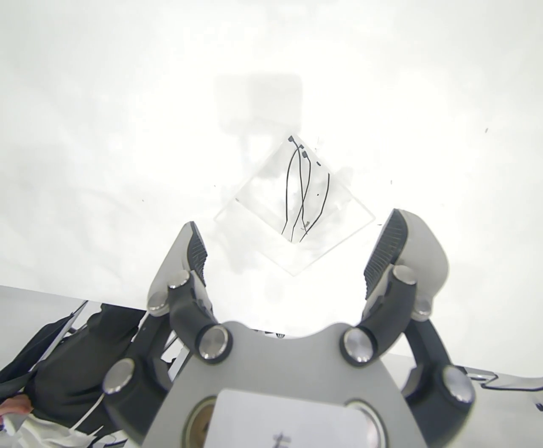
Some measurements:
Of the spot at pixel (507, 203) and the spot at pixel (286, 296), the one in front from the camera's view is the spot at pixel (507, 203).
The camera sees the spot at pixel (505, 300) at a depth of 24 cm.
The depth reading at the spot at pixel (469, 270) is 22 cm.
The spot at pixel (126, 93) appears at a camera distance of 15 cm.
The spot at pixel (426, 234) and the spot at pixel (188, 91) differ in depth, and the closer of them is the spot at pixel (426, 234).
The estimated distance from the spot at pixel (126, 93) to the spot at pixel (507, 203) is 35 cm.
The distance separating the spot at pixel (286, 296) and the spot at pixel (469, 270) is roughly 22 cm.
